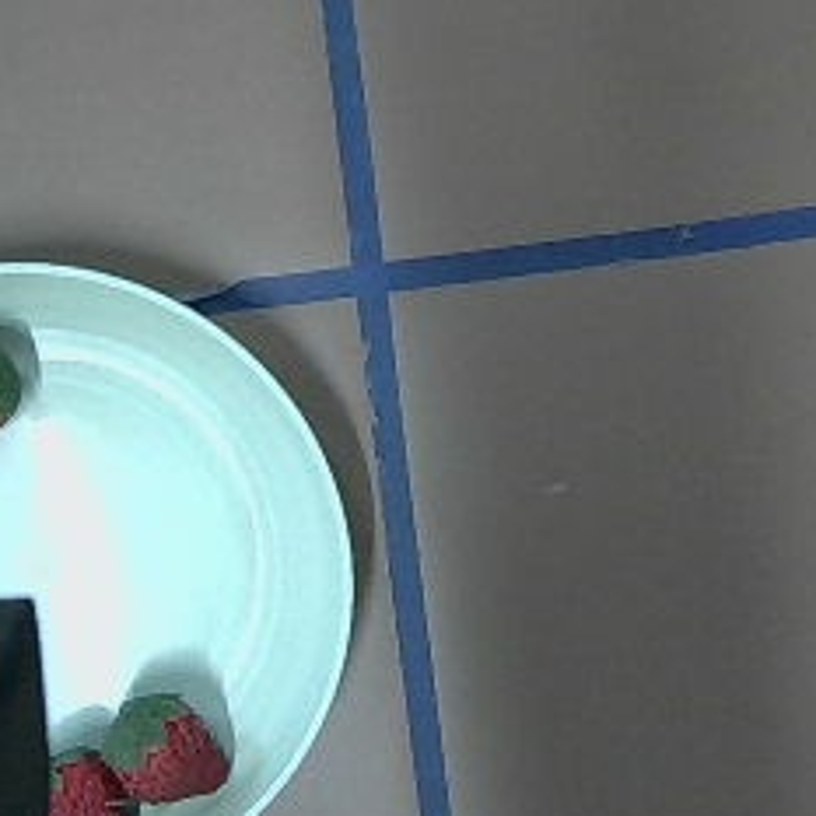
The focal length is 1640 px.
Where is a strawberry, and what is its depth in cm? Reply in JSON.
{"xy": [162, 747], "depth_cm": 49.0}
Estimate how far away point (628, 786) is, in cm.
52.3
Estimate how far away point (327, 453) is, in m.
0.516
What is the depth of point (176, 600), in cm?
51.4
